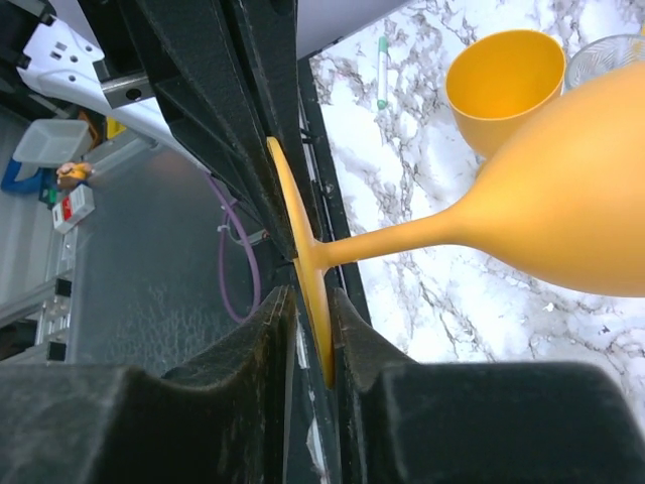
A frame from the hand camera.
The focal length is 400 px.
i need the depth for the pen located at (382, 71)
Options: 362 mm | 147 mm | 568 mm | 231 mm

568 mm

From the camera's point of view, which is nearer: the yellow cup located at (505, 86) or the surface at (270, 217)?
Options: the surface at (270, 217) | the yellow cup located at (505, 86)

the surface at (270, 217)

Compare the depth of the surface at (74, 113) and the surface at (595, 388); which is closer to the camera?
Options: the surface at (74, 113) | the surface at (595, 388)

the surface at (595, 388)

